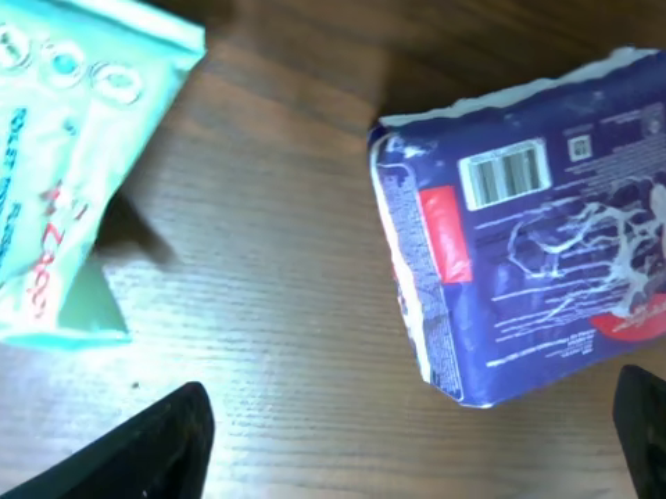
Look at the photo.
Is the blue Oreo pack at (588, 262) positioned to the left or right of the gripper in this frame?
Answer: right
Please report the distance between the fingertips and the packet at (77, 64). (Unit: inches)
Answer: 5.2
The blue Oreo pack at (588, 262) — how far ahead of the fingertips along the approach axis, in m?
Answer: 0.090
